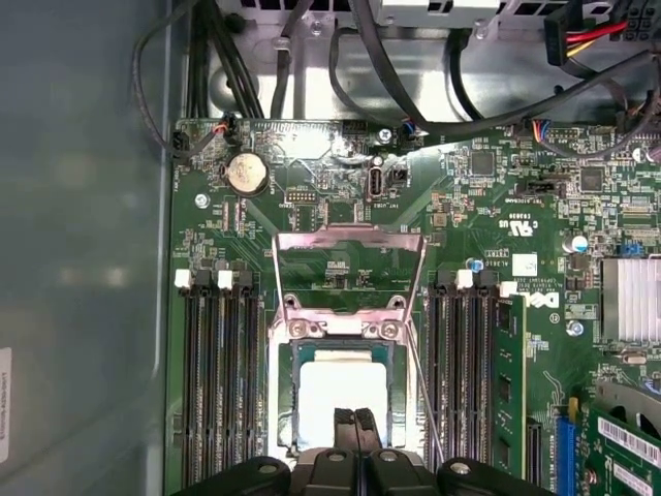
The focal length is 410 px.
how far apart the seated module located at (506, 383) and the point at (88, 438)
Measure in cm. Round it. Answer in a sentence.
As the crow flies, the seated module located at (506, 383) to the point at (88, 438) is 18 cm.

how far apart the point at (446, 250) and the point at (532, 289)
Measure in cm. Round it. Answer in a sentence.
As the crow flies, the point at (446, 250) to the point at (532, 289) is 5 cm.

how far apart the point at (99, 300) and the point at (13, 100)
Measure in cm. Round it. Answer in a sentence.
As the crow flies, the point at (99, 300) to the point at (13, 100) is 7 cm.

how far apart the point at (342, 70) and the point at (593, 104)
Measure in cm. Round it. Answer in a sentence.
As the crow flies, the point at (342, 70) to the point at (593, 104) is 14 cm.

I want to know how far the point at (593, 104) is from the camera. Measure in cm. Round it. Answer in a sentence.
The point at (593, 104) is at a depth of 23 cm.

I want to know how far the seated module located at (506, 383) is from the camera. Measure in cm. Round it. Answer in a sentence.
The distance from the camera to the seated module located at (506, 383) is 19 cm.

